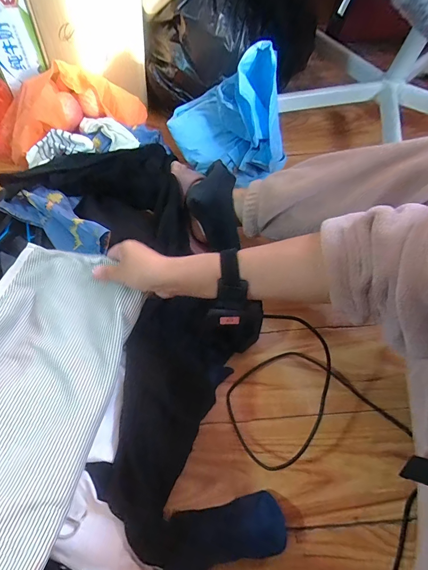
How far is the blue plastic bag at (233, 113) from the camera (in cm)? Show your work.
Opposite edges: (249, 47), (248, 185)
Actual span ≈ 29.1 cm
Span in the image = √((249 − 248)² + (185 − 47)²) = 138 px
Focal length ≈ 330 px
Depth = focal length × actual span ÷ span in the image = 330 × 29.1 ÷ 138 = 69.6 cm
